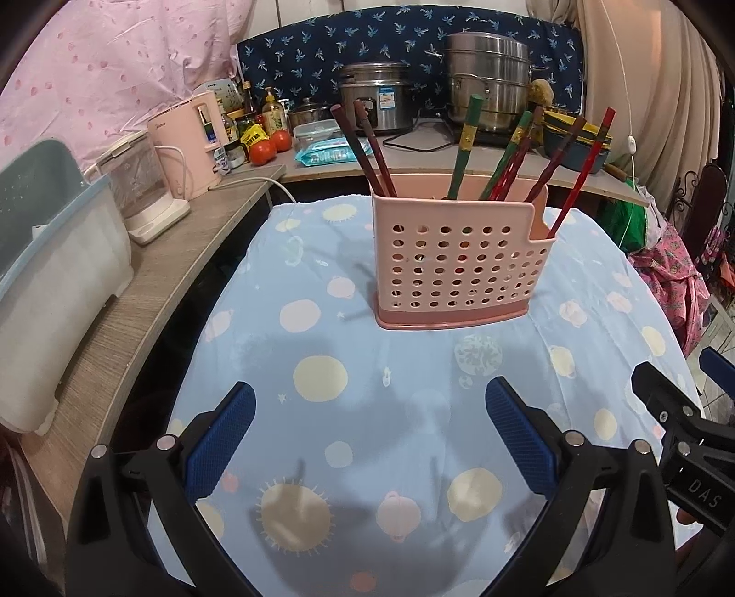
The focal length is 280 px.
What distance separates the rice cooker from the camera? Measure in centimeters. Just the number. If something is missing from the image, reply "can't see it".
71.9

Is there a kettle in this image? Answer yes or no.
yes

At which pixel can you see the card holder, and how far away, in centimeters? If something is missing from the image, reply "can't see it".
can't see it

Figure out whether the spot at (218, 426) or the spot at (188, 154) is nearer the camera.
spot at (218, 426)

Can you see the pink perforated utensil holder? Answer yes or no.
yes

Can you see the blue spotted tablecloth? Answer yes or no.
yes

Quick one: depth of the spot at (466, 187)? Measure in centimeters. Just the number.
25.4

